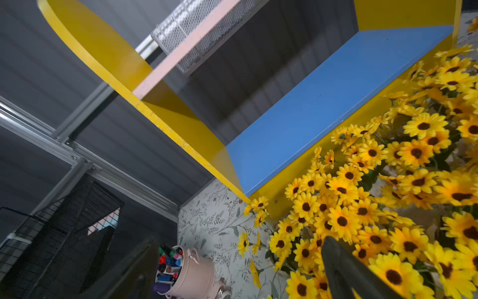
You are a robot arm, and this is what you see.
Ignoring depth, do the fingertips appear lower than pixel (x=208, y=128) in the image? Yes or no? yes
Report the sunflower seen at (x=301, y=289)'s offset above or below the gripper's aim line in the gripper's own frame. down by 147 mm
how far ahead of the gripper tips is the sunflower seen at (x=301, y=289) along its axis roughly 48 mm
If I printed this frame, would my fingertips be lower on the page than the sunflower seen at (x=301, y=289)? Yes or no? no
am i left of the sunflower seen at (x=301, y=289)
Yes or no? yes
